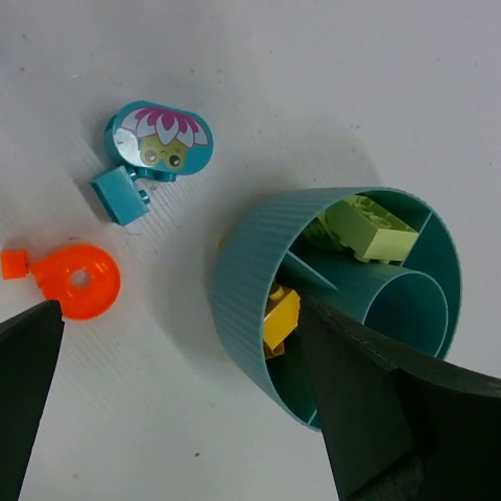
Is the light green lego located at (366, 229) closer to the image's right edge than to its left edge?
yes
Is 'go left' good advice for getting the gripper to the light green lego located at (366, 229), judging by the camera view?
no
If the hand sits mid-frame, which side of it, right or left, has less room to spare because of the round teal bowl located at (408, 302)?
right
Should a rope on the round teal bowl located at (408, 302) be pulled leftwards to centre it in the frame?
yes
